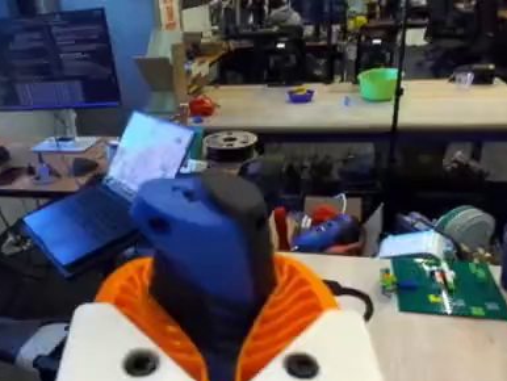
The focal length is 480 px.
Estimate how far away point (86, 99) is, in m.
1.884
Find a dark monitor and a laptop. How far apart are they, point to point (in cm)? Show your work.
Dark monitor: at (45, 54), depth ≈ 183.8 cm
Laptop: at (79, 224), depth ≈ 112.4 cm
Difference in the image plane ≈ 73.2 cm
Depth difference = 183.8 - 112.4 = 71.4 cm
Straight-line distance = √(difference in the image plane² + depth difference²) = √(73.2² + 71.4²) = 102.3 cm
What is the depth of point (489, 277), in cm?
77.9
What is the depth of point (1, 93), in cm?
195.9
